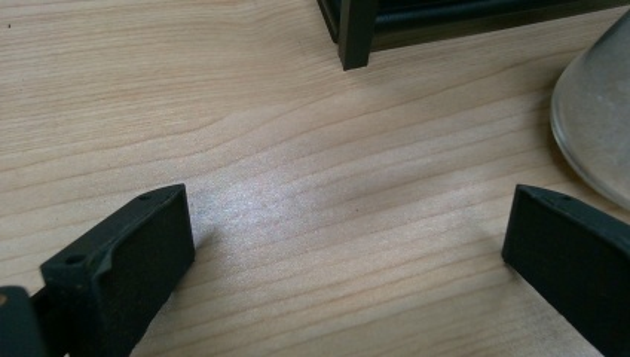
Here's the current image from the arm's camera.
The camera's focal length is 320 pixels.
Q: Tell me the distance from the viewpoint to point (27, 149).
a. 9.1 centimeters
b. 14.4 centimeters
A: b. 14.4 centimeters
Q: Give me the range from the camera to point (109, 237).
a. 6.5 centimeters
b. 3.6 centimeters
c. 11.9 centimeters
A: a. 6.5 centimeters
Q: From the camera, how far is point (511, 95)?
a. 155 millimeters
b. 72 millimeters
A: a. 155 millimeters
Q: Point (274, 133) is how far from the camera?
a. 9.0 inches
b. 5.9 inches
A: b. 5.9 inches
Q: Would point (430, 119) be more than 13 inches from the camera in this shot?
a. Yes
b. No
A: b. No
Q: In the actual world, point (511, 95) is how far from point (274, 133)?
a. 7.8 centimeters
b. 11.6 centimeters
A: b. 11.6 centimeters
